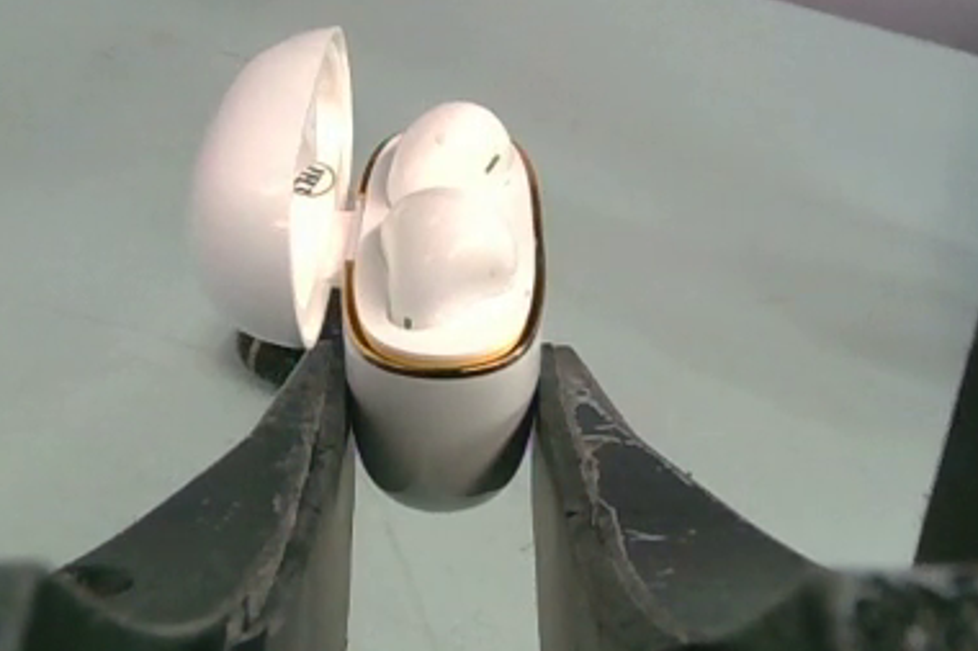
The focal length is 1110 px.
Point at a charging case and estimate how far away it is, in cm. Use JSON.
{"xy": [415, 238], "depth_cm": 11.9}
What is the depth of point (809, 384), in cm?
43.3
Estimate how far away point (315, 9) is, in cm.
65.5
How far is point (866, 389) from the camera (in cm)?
43.4
